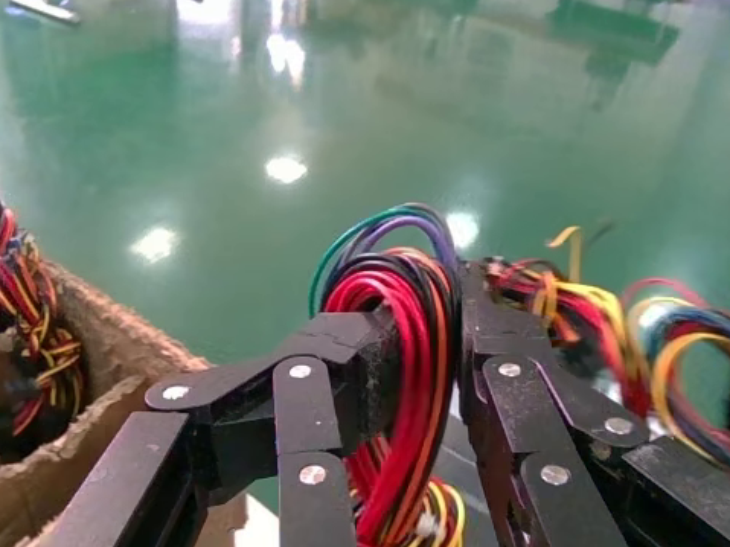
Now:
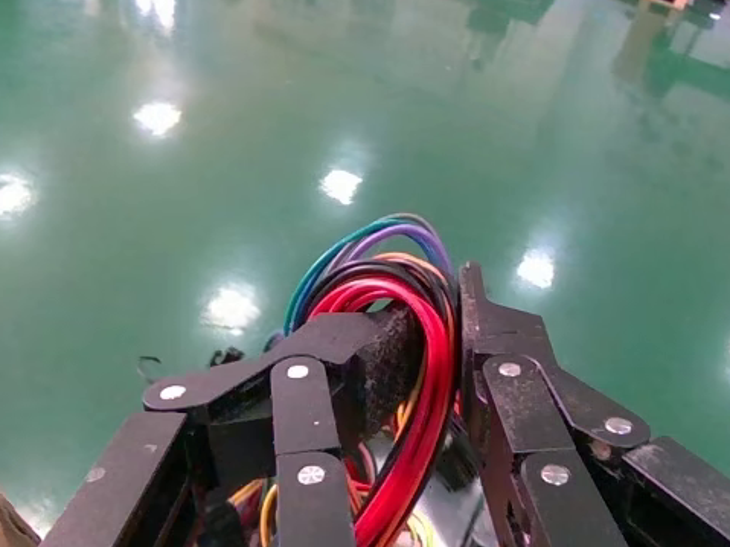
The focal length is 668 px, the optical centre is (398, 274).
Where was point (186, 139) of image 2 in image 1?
[314, 185]
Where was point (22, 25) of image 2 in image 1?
[177, 86]
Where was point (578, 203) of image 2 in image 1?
[705, 241]
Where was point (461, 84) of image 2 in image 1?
[580, 126]
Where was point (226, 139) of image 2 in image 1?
[353, 182]
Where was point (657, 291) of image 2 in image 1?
out of view
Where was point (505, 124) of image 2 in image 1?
[626, 163]
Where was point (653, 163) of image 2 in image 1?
out of view
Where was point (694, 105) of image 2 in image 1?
out of view
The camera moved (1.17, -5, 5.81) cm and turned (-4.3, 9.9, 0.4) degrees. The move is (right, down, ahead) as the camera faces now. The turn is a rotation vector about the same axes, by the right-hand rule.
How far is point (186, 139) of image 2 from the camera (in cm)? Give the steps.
Match in image 1: (314, 185)
Lens distortion: small
With the camera's turn undone = (314, 185) rotated by (4.3, -9.9, -0.4) degrees = (190, 130)
Shift in y = 130 - 139 = -9 px, too small to triangulate
Depth by eye ~ 223.7 cm
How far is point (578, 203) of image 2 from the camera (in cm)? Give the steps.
Match in image 1: (705, 241)
Lens distortion: small
With the camera's turn undone = (705, 241) rotated by (4.3, -9.9, -0.4) degrees = (575, 192)
Shift in y = 192 - 203 = -11 px
Pixels from centre = 192 - 274 = -82 px
Depth = (focal length * move down - pixels from centre * move ahead) / shift = (668 * (-5) - (-82) * 5.81) / (-11) = (-3340 - (-476.42)) / (-11) = -2863.58 / (-11) = 260.3 cm
